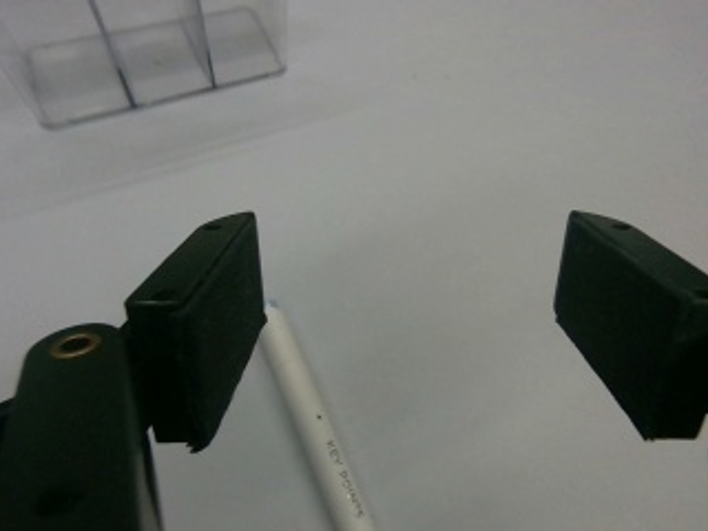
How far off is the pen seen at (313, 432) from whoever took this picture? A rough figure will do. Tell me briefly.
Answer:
Depth: 19 cm.
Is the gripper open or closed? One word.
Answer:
Open
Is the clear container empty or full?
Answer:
Looks empty
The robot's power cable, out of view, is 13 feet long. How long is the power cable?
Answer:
The power cable is 13 feet long.
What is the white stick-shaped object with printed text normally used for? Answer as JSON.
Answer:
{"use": "writing or marking"}
